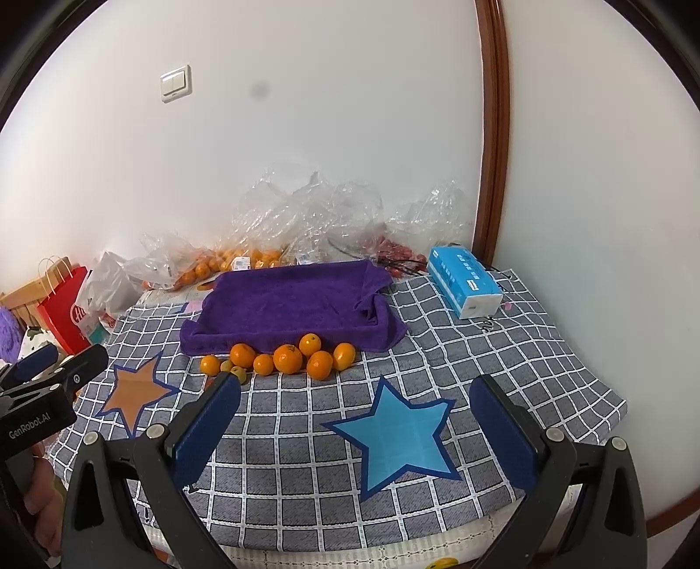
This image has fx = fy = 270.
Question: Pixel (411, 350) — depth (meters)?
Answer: 0.405 meters

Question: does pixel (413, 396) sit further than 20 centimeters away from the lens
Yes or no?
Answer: yes

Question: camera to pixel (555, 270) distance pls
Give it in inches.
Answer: 18.3 inches

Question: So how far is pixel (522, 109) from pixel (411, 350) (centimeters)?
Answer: 61.9 centimeters

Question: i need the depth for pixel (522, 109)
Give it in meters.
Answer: 0.433 meters

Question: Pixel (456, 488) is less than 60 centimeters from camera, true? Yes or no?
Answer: yes

